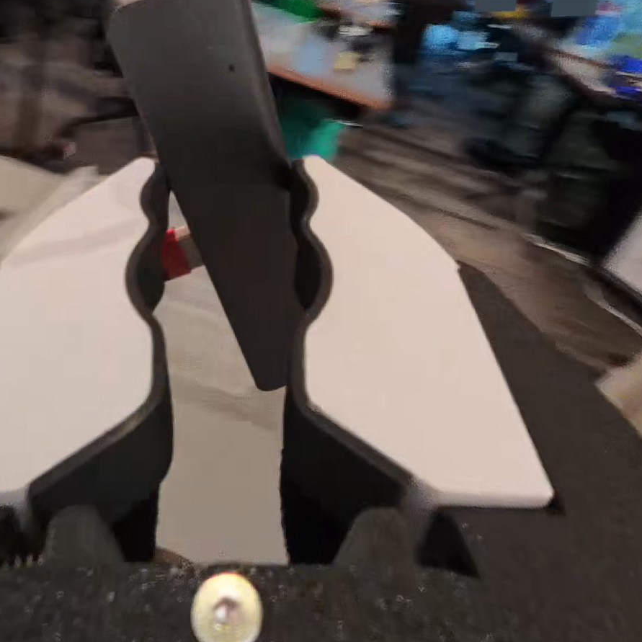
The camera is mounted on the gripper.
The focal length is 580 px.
Work out how far the red port at (179, 253) is from the dark grey USB hub at (203, 117). Use millimeters. Answer in a sentence. -> The distance from the red port at (179, 253) to the dark grey USB hub at (203, 117) is 35 mm.
How far from the camera would you say the red port at (179, 253) is in millimeters? Answer in a sentence. -> The picture puts the red port at (179, 253) at a depth of 135 mm.
Range to the dark grey USB hub at (203, 117) in millimeters? Answer in a sentence. -> The dark grey USB hub at (203, 117) lies at roughly 114 mm from the camera.
